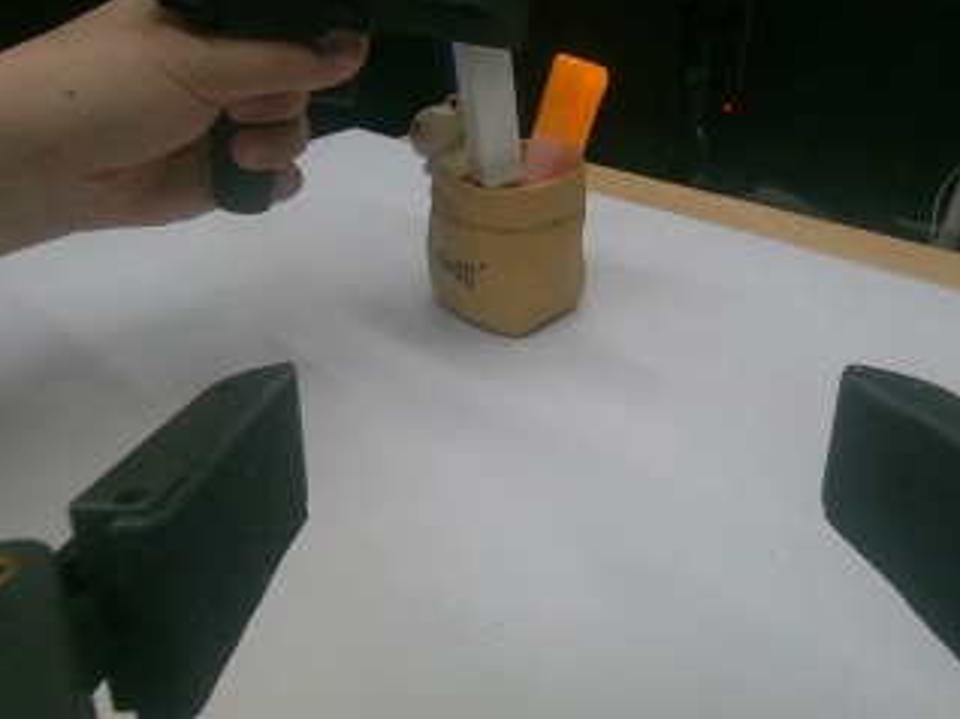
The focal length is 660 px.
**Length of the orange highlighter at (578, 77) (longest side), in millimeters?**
Approximately 53 mm.

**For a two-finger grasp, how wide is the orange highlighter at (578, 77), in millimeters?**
Approximately 23 mm.

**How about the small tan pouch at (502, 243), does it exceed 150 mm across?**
No.

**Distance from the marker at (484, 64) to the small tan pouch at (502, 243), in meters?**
Approximately 0.076 m.

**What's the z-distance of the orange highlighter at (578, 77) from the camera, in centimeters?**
Approximately 27.6 cm.

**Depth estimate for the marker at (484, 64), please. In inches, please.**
Approximately 10.9 in.

